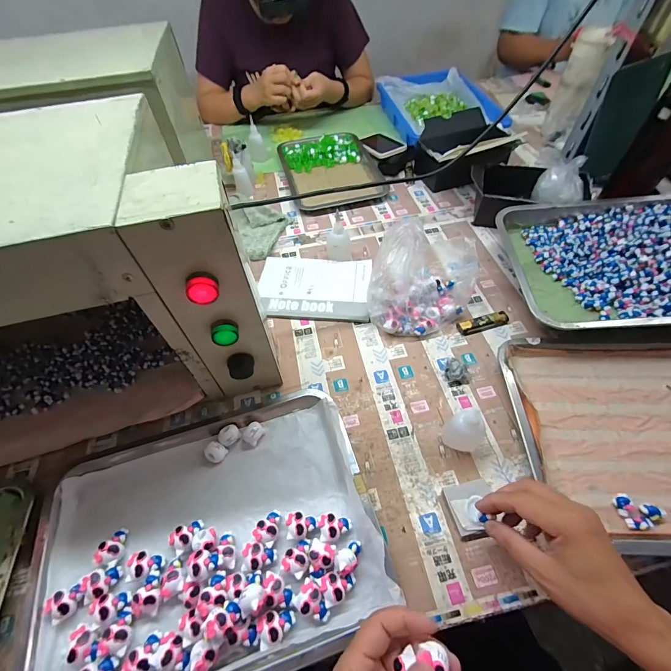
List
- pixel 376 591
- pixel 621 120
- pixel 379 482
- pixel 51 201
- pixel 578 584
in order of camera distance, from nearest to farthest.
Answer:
pixel 578 584 → pixel 51 201 → pixel 376 591 → pixel 379 482 → pixel 621 120

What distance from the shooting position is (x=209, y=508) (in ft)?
1.278

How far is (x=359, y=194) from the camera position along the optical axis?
74.8cm

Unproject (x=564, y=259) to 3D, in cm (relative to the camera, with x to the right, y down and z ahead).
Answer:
(37.2, -12.3, 55.5)

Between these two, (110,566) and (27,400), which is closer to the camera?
(110,566)

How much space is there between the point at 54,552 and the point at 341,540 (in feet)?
0.998

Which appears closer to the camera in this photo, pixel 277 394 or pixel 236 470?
pixel 236 470

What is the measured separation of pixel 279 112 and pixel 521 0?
78.2cm

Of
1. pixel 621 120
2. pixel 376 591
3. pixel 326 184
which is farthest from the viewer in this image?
pixel 326 184

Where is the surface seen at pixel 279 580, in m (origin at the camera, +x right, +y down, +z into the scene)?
(-0.054, 0.237, 0.330)

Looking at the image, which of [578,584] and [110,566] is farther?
[110,566]

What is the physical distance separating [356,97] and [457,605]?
111.7 cm

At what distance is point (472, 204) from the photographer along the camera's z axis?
0.712 metres

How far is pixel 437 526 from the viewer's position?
1.217 ft

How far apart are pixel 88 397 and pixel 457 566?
1.641ft

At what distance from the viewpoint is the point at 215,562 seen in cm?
33.2

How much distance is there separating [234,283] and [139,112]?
9.89 inches

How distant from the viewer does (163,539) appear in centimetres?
37.3

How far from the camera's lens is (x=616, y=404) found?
0.442 m

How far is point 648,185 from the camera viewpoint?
0.583 m

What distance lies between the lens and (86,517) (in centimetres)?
38.6

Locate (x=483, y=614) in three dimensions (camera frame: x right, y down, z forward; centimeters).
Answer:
(14.1, 26.6, 32.6)

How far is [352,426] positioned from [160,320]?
25.9 centimetres
